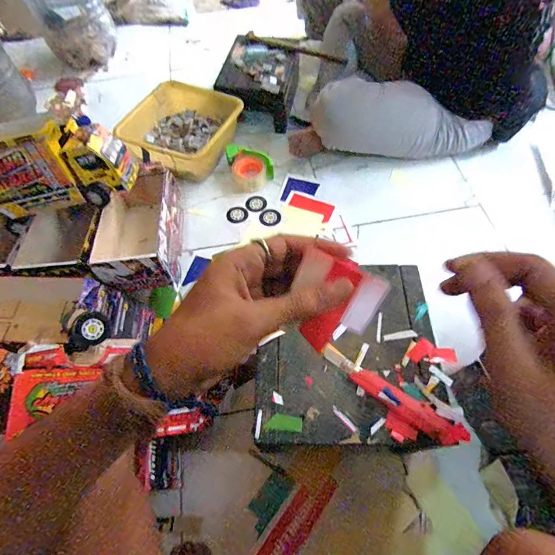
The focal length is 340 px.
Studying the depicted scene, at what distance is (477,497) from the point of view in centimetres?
58.8

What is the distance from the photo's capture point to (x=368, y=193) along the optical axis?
92.8 cm

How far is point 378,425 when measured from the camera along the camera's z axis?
45.9 centimetres

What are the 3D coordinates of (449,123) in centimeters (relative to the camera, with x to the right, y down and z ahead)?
(42.6, -38.1, 85.0)

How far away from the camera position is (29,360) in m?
0.434

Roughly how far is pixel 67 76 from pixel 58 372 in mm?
1130

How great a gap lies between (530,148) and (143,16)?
1.374 meters

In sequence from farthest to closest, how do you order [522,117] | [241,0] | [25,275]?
[241,0] > [522,117] > [25,275]

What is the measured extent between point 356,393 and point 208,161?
71.6 cm

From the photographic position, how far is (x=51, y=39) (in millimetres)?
1082

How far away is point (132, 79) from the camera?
1.190 meters

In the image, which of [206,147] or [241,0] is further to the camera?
[241,0]

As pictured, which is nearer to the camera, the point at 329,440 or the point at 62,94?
the point at 329,440

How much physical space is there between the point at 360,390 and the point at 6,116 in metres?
1.336

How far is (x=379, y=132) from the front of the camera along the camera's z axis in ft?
2.871

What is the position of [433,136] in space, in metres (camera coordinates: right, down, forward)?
(0.395, -0.359, 0.869)

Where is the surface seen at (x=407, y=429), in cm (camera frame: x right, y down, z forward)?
(17.3, 20.3, 45.6)

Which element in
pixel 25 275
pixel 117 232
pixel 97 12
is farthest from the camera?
pixel 97 12

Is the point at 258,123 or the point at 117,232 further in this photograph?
the point at 258,123

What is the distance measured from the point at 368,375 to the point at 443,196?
0.623 m

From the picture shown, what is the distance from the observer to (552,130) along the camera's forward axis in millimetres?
888

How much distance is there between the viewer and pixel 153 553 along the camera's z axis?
0.530m

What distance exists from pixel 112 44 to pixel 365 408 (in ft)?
4.692
